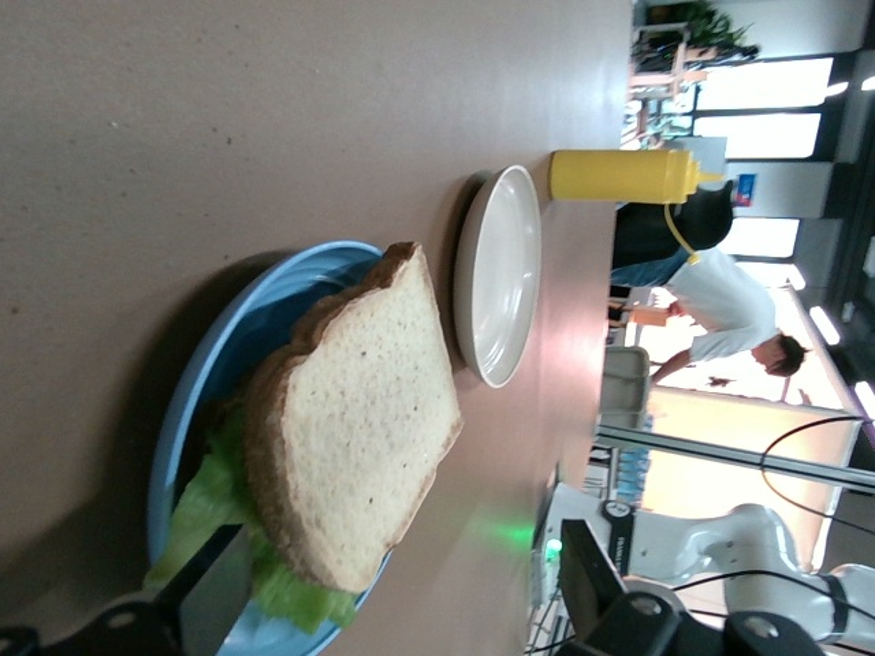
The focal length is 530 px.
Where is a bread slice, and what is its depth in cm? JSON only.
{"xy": [353, 417], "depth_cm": 20.7}
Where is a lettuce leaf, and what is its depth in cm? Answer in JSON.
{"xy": [216, 498], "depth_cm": 17.2}
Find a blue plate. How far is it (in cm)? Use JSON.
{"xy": [253, 327], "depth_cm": 22.2}
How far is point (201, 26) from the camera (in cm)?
18.6
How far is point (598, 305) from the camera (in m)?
1.324
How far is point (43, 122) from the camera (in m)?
0.144
